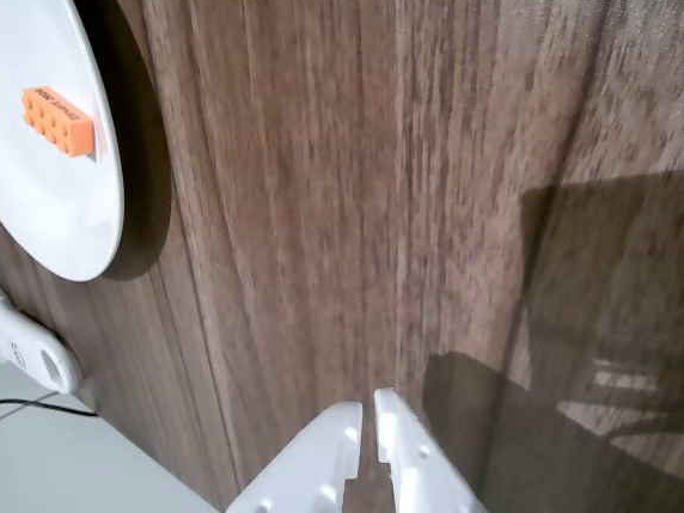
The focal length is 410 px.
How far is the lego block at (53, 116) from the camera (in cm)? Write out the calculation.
Actual size: about 4.1 cm
Endpoints: (24, 92), (93, 149)
Size in the image = sqrt((93 - 24)^2 + (149 - 92)^2) = 89 px
Distance = focal length * actual size / size in the image = 410 * 4.1 / 89 = 18.9 cm
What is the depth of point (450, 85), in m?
0.103
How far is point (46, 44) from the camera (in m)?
0.199
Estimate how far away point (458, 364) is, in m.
0.131
